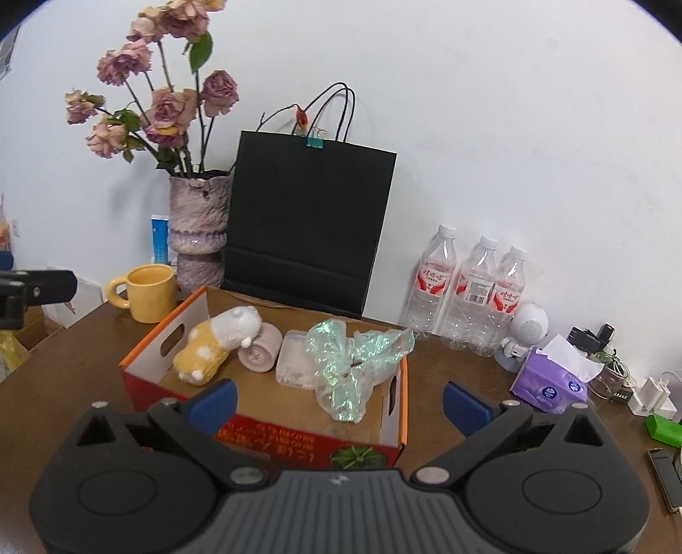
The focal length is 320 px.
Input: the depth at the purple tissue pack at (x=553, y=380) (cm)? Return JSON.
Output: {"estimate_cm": 43.6}
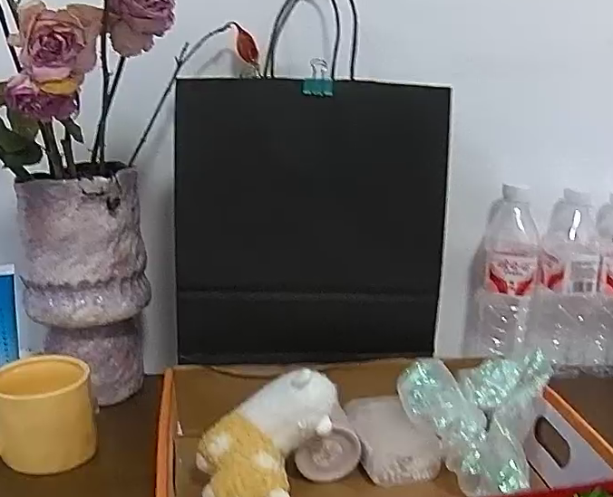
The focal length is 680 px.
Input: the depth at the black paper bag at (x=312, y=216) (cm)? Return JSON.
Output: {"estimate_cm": 62.5}
